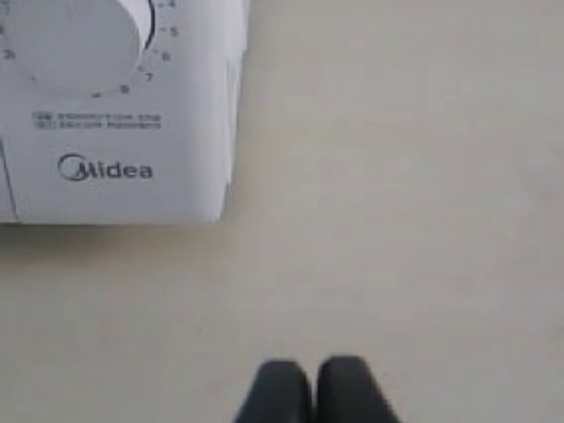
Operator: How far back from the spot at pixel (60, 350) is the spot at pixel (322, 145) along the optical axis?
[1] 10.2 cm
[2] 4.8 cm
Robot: [1] 10.2 cm
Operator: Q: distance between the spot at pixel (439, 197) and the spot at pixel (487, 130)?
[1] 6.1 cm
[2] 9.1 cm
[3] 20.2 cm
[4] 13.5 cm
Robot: [1] 6.1 cm
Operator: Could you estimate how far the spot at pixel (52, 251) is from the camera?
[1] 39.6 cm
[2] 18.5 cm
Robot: [1] 39.6 cm
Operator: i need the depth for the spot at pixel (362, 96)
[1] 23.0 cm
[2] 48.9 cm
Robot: [2] 48.9 cm
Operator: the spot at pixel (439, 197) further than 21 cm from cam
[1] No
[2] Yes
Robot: [2] Yes
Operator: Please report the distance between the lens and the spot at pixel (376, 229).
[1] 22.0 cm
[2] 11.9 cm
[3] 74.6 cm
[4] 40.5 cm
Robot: [4] 40.5 cm
